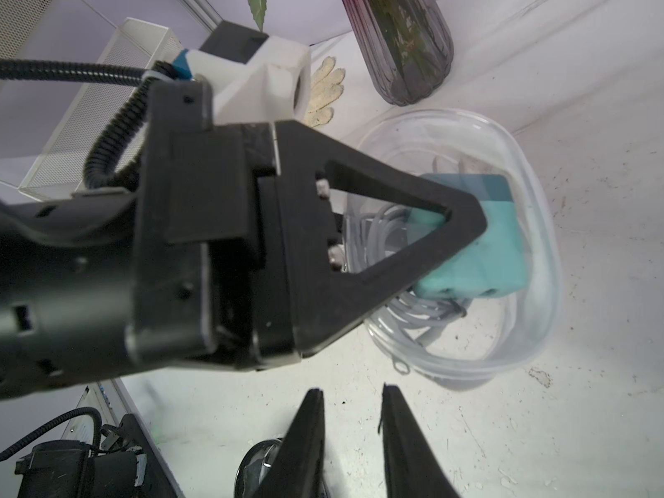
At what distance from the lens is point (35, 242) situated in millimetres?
76

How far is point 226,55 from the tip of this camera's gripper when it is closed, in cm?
14.4

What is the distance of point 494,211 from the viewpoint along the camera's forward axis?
10.8 centimetres

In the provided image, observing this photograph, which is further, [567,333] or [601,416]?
[567,333]

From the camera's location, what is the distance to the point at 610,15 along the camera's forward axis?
0.807 ft

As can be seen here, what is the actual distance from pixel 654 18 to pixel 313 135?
0.36 m

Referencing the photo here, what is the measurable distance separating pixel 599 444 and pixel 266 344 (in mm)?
233

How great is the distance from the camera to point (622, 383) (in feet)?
0.56

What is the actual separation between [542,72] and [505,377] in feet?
0.92

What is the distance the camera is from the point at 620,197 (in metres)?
0.20

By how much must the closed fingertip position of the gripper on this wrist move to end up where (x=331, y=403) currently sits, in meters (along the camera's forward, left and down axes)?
(0.192, 0.006, 0.097)

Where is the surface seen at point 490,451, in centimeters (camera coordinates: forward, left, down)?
(20.1, -11.7, 13.9)

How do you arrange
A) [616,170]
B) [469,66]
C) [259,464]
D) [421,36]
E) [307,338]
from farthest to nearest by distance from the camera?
[469,66] → [421,36] → [259,464] → [616,170] → [307,338]

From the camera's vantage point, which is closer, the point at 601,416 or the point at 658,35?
the point at 601,416

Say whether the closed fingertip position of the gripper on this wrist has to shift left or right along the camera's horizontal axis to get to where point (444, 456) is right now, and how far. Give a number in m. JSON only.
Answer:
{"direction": "right", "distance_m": 0.082}

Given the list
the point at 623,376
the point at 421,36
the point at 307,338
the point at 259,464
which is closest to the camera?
the point at 307,338

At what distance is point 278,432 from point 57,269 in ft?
0.99

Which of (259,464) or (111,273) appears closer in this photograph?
(111,273)

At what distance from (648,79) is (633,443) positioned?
0.26 m

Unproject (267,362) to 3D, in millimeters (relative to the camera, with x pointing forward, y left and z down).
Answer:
(72, 16, 27)

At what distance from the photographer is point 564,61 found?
25.8cm

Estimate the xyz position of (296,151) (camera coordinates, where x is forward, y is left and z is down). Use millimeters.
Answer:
(86, 10, -28)

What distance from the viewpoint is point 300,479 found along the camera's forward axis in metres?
0.06

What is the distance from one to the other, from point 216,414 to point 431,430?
0.28 meters

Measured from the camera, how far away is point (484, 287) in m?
0.10

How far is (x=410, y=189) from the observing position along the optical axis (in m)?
0.10

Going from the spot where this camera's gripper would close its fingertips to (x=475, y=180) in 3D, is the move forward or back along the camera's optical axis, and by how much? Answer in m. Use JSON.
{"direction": "forward", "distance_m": 0.019}
